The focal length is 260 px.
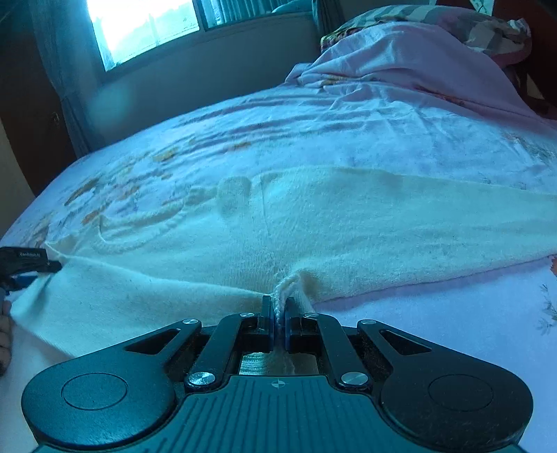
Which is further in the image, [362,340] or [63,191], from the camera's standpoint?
[63,191]

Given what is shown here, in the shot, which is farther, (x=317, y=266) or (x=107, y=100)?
(x=107, y=100)

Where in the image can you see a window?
(146, 24)

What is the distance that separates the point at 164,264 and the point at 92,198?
354mm

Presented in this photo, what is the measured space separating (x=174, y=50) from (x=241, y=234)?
5.908 feet

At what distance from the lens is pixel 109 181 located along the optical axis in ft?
1.563

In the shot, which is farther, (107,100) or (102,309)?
(107,100)

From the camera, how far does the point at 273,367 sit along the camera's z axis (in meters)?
0.114

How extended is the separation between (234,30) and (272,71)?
15.80 inches

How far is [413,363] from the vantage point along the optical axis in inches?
2.27

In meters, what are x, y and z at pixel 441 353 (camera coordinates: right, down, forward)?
(0.047, 0.033, 0.059)

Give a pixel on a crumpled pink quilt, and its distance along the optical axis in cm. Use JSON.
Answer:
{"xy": [400, 59], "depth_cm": 43.1}

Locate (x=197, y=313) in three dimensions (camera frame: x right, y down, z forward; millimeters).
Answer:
(-53, 48, 162)

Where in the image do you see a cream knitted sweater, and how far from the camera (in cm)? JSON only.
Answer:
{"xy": [348, 223], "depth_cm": 20.5}

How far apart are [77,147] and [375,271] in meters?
2.132

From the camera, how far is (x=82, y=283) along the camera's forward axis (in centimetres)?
21.6

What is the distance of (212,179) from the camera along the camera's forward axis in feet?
1.065

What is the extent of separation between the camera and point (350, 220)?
20.6 cm

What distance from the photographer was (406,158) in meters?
0.270

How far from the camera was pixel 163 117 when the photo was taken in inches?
60.49
